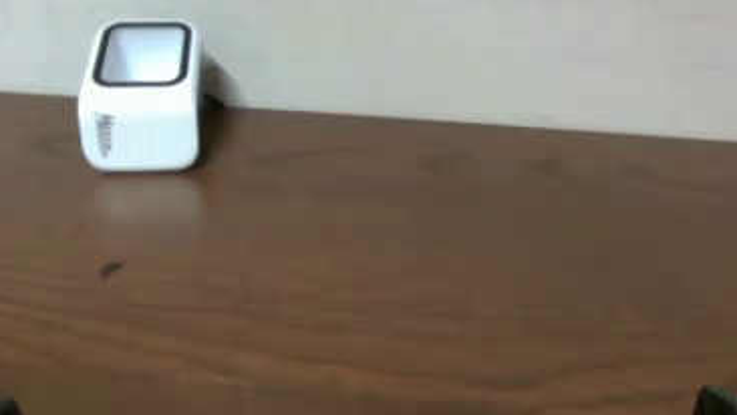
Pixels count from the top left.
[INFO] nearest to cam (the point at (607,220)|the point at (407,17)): the point at (607,220)
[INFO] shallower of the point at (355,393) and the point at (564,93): the point at (355,393)
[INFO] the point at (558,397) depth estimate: 32cm
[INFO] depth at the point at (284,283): 39cm
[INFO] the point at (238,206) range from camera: 46cm
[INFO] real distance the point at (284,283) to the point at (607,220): 23cm
